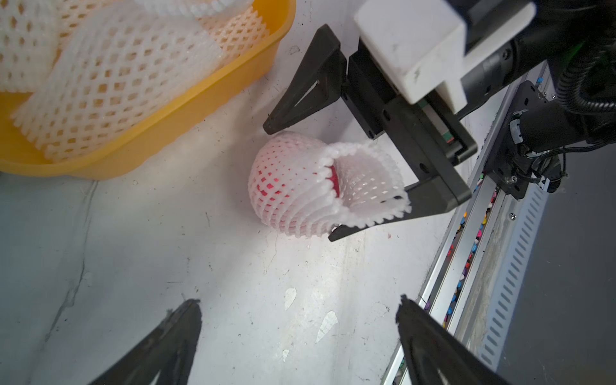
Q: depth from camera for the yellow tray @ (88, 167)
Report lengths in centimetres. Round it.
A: approximately 13cm
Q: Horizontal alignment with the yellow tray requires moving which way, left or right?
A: left
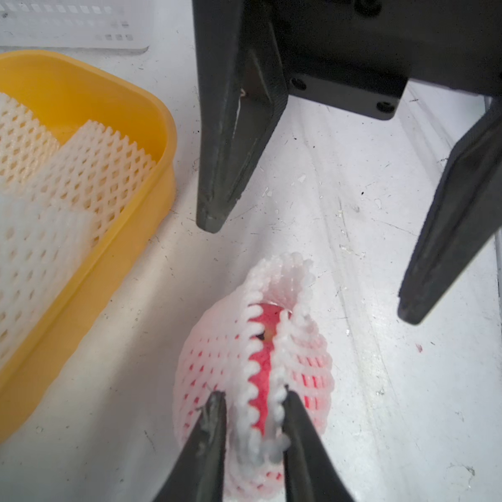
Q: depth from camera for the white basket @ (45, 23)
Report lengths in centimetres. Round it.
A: approximately 28cm
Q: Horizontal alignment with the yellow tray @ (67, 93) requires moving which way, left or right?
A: left
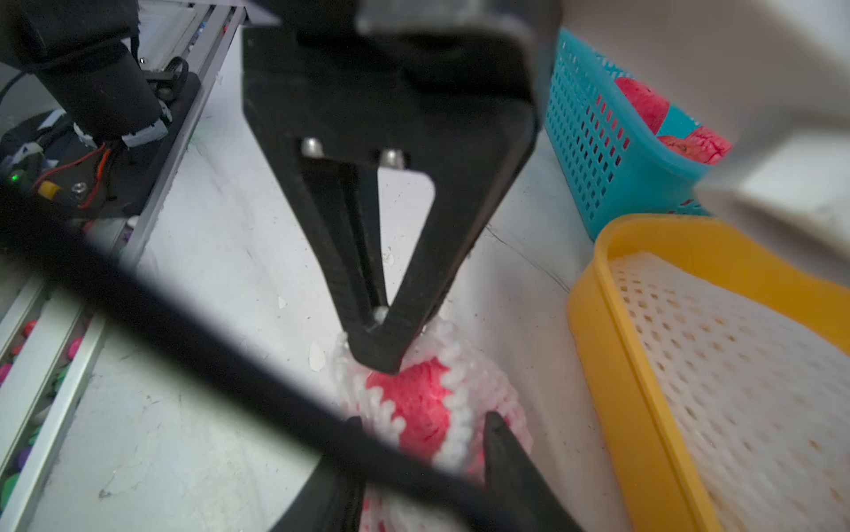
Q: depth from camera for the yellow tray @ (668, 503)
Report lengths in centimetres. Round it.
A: approximately 13cm
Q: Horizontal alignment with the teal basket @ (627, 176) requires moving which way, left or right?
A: right
